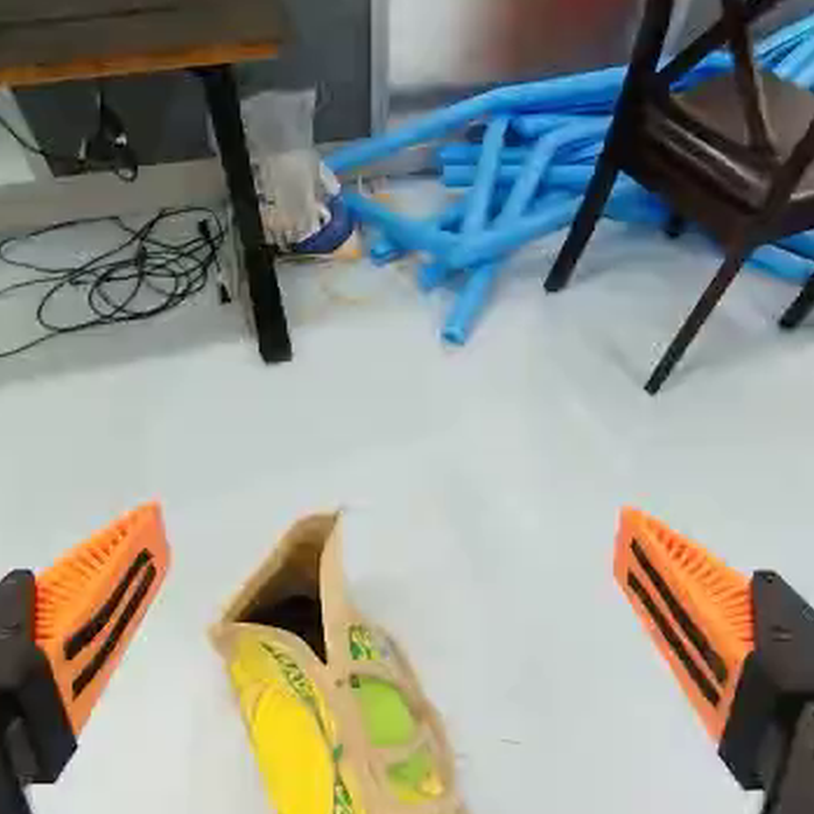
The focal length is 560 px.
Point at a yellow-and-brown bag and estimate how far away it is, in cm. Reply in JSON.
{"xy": [348, 754], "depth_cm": 56.0}
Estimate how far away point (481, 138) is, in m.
1.56
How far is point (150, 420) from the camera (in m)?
1.14
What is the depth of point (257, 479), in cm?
106.8
